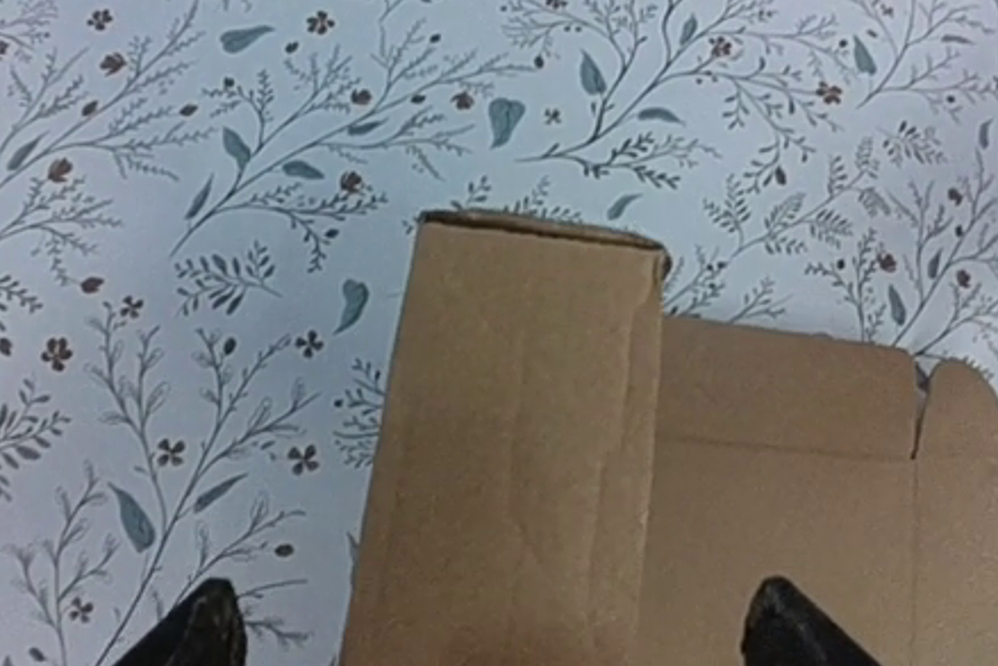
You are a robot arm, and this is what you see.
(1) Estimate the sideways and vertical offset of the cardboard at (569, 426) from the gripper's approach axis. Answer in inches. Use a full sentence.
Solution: To line the gripper up with the cardboard at (569, 426) in its own frame, it should move 0.6 in right and 0.9 in down.
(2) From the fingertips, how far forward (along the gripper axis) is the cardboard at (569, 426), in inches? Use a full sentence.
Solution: The forward offset of the cardboard at (569, 426) from the gripper's fingertips along the tool axis is 2.8 in.
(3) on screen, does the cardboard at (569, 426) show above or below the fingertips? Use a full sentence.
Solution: In the image, the cardboard at (569, 426) is above the fingertips.
